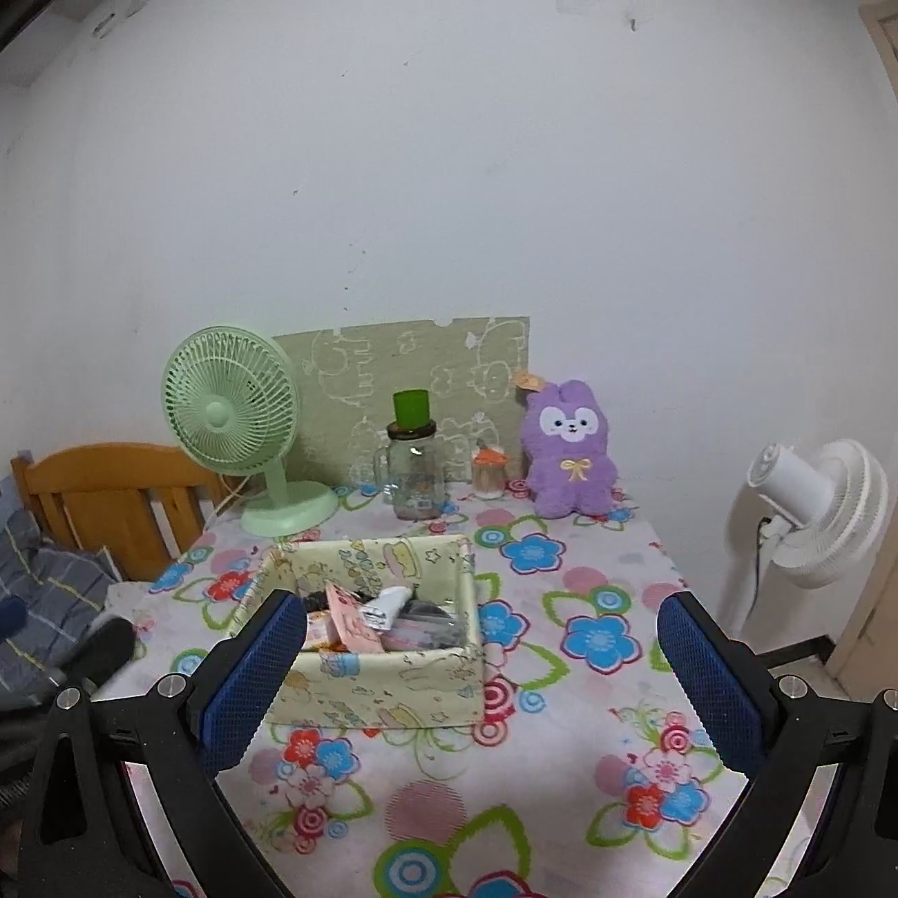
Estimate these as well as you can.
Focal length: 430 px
Q1. Gust hitting the white floor fan seen at column 816, row 512 on its outward-facing side: would it move left or right in the photo?
A1. left

Q2. Would shifting the green desk fan seen at column 236, row 422 to the left, in the camera's view, reduce its clearance from the purple plush bunny?
A2. no

Q3. If a visual-servo error is the green desk fan seen at column 236, row 422's pixel position minus the green lid's, does the x part of that error point right or left?
A3. left

